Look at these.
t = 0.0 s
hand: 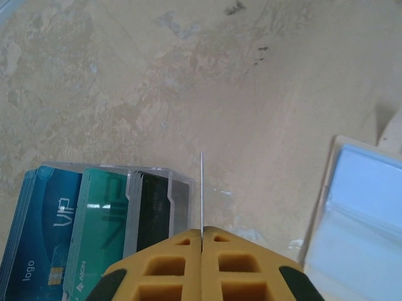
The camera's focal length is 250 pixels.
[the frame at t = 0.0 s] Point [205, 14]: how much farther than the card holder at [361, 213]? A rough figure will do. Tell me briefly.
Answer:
I'd say 95 mm.
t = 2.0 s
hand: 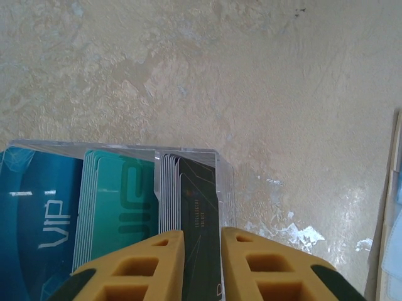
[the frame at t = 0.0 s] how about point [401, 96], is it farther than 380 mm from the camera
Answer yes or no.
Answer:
No.
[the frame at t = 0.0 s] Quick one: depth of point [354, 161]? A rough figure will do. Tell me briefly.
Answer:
Looks like 244 mm.
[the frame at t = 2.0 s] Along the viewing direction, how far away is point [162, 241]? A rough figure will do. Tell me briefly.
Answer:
Approximately 81 mm.
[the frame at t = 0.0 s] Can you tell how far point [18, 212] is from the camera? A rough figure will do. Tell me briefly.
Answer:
Roughly 168 mm from the viewpoint.
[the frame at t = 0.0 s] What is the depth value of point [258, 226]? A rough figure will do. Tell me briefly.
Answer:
Close to 229 mm.
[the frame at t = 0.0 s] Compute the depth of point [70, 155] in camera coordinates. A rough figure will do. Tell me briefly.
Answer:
Looks like 258 mm.
